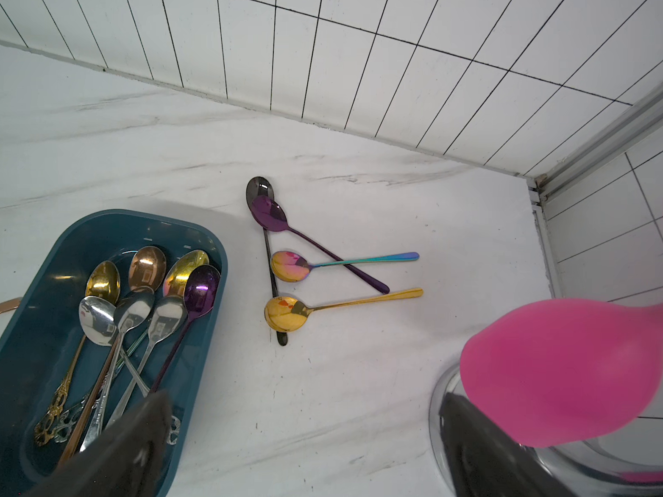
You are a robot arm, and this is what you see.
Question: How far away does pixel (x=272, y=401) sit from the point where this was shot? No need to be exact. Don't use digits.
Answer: thirty centimetres

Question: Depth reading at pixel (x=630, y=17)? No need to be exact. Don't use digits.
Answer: thirty-four centimetres

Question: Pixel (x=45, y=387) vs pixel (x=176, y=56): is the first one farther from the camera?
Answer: no

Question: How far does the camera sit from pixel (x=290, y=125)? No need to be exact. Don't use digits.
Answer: forty-seven centimetres

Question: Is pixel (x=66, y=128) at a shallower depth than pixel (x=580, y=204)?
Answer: yes

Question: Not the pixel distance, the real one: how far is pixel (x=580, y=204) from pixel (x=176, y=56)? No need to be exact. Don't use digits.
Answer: seventy centimetres

